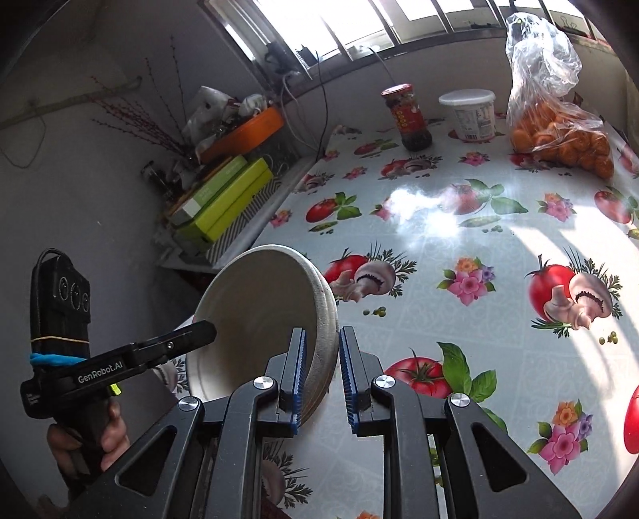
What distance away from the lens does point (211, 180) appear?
0.571m

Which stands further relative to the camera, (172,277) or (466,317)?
(172,277)

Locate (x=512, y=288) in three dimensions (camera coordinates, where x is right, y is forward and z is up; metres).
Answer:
(0.181, 0.177, -0.016)

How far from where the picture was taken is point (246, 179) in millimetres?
605

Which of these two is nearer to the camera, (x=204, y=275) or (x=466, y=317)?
(x=466, y=317)

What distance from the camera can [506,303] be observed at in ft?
0.569

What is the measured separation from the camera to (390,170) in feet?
1.395

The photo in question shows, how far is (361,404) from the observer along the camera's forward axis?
0.237ft

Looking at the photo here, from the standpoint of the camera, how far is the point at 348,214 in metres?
0.393

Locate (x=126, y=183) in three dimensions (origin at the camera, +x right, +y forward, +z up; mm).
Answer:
(-884, 818, 401)

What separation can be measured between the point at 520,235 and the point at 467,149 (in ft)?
0.802

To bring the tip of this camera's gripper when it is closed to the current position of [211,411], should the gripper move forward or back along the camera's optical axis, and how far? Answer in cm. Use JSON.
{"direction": "back", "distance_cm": 6.2}

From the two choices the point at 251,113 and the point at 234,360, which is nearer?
the point at 234,360

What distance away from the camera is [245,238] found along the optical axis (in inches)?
22.41

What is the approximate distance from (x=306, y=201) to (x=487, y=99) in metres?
0.429

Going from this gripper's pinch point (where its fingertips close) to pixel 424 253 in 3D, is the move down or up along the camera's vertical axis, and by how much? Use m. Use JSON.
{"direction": "up", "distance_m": 0.056}

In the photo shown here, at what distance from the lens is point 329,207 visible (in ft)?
1.443

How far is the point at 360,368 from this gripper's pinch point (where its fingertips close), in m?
0.044

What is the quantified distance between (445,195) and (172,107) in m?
0.993

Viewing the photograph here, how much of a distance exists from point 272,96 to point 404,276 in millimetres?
689

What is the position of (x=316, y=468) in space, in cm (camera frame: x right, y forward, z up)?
(-0.2, 16.3, -17.3)

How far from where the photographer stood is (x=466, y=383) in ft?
0.507

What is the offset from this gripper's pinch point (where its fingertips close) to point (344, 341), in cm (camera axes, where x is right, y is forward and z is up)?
(1.0, -2.0, 0.4)

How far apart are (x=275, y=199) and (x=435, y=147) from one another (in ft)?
1.386

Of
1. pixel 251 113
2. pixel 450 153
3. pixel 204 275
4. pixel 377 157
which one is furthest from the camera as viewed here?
pixel 204 275

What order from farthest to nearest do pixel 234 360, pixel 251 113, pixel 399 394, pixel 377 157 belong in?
pixel 251 113
pixel 377 157
pixel 234 360
pixel 399 394

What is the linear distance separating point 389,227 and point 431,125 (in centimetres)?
38.5
